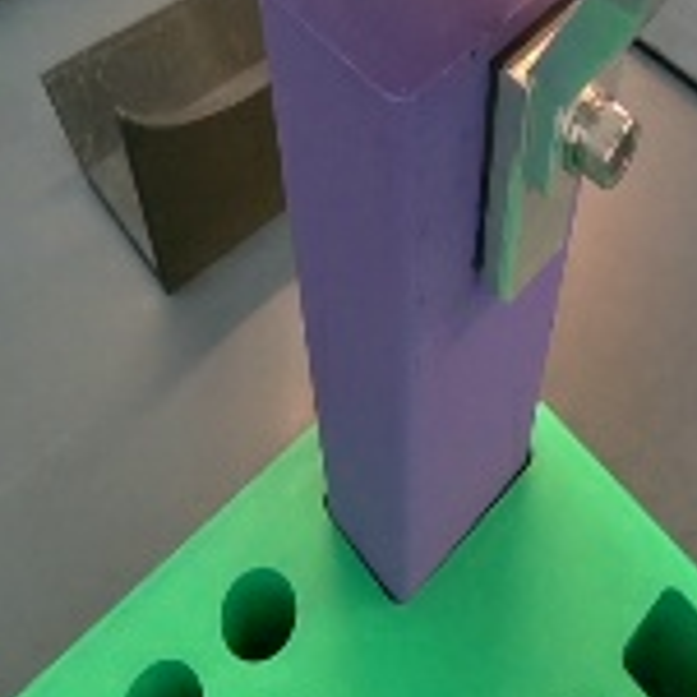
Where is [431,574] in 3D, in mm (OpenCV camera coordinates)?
(25, 50, 212)

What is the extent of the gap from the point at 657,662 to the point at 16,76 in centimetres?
39.8

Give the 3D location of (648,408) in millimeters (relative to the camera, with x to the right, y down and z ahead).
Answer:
(127, 19, 295)

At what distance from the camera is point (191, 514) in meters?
0.283

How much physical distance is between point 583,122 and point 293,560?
138mm

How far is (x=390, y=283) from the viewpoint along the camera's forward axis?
132 millimetres

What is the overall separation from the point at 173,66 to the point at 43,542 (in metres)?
0.198

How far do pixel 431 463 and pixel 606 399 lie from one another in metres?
0.153

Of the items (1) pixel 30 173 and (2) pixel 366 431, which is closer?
(2) pixel 366 431

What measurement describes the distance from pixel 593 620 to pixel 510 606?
24 millimetres

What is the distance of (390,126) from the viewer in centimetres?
11.0

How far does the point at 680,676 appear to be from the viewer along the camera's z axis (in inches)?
8.57

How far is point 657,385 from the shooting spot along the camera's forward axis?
0.986ft

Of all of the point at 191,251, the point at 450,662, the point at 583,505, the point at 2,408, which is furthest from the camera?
the point at 191,251

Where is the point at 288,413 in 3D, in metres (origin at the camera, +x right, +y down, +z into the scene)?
(-0.024, 0.020, 0.304)

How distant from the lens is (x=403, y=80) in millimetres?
108

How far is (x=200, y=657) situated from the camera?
0.204m

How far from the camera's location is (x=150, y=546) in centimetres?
27.8

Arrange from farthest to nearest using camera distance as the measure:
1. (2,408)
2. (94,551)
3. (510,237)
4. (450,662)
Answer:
(2,408) → (94,551) → (450,662) → (510,237)

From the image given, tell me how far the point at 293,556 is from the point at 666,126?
11.34 inches

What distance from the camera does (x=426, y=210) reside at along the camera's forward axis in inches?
4.81

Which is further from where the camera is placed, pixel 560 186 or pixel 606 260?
pixel 606 260

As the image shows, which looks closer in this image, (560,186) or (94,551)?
(560,186)
